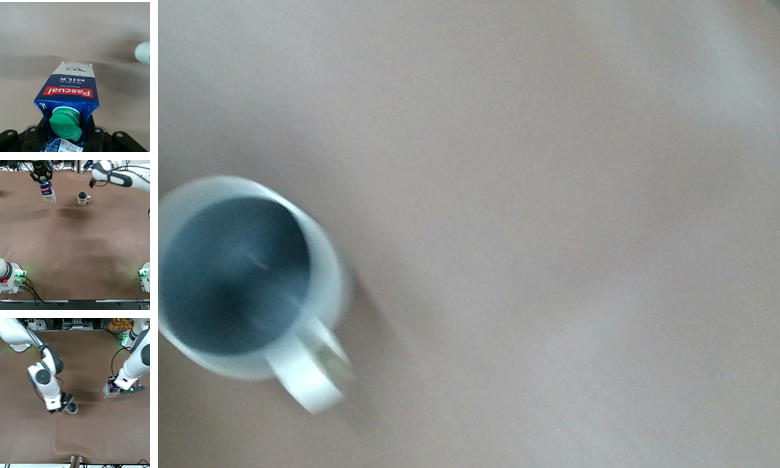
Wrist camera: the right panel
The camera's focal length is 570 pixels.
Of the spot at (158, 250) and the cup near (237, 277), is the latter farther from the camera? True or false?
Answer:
True.
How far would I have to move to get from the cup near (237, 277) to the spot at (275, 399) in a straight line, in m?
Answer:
Between the cup near (237, 277) and the spot at (275, 399), the distance is 0.080 meters.
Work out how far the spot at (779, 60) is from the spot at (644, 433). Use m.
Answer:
Going straight from the spot at (779, 60) to the spot at (644, 433) covers 0.249 meters.
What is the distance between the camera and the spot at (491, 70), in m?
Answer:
The spot at (491, 70) has a depth from the camera of 0.356 meters.
